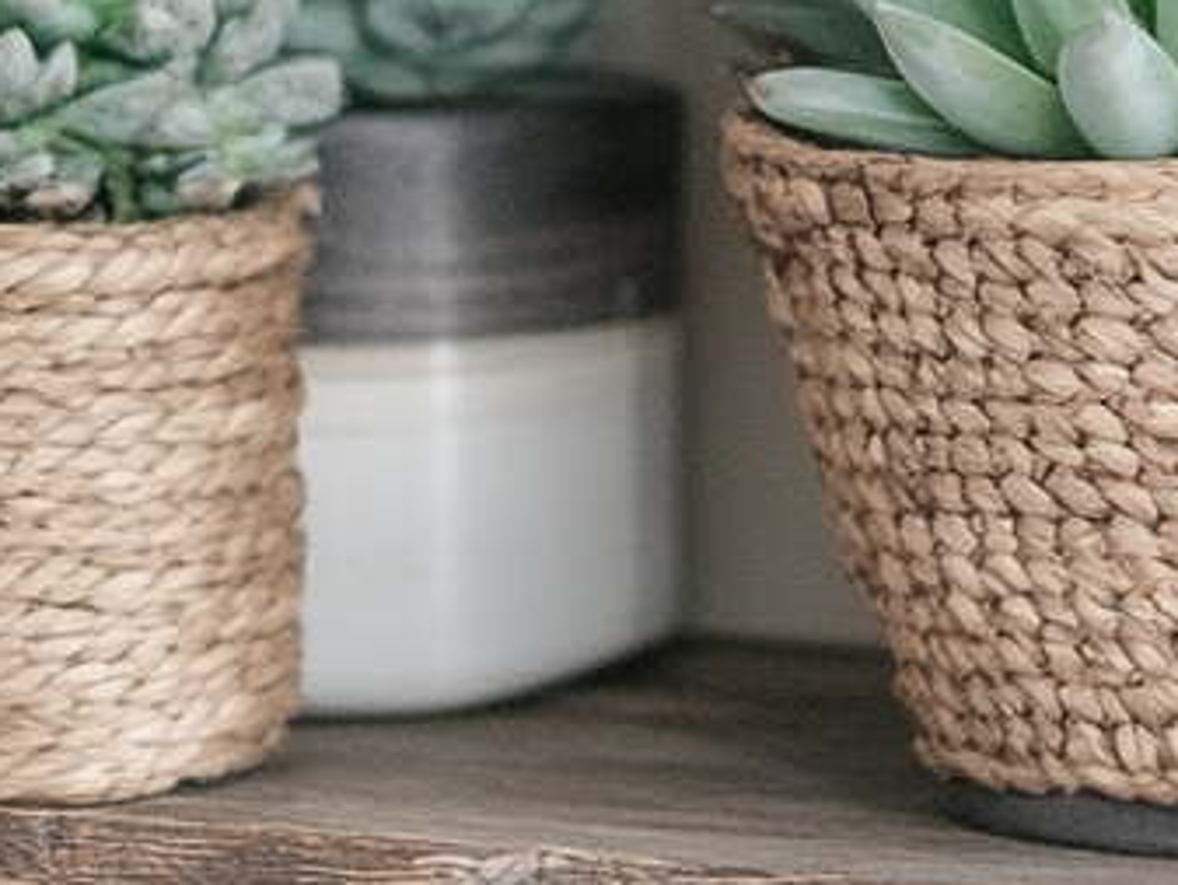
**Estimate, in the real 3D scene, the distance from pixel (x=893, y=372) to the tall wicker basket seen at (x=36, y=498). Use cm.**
18.8

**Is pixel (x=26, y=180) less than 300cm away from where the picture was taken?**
yes

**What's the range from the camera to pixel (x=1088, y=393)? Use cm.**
139.1

